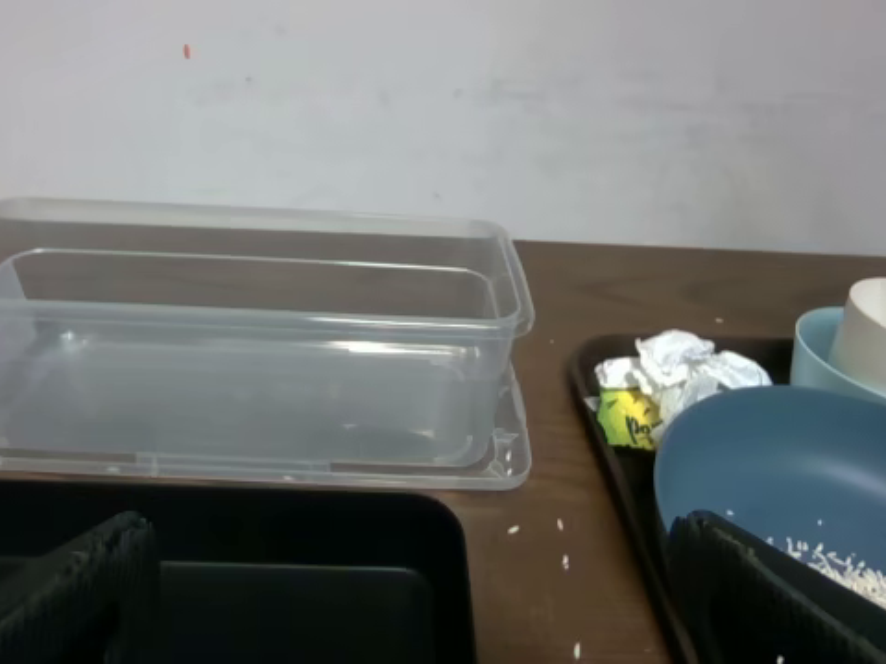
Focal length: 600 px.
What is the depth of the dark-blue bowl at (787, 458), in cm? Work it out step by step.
Actual size: about 7.8 cm
Edge pixels: (822, 542), (851, 399)
Size in pixels = sqrt((851 - 822)^2 + (542 - 399)^2) = 146 px
Depth = focal length * actual size / size in pixels = 600 * 7.8 / 146 = 32.1 cm
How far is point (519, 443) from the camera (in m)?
0.343
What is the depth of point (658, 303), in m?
0.515
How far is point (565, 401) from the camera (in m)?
0.393
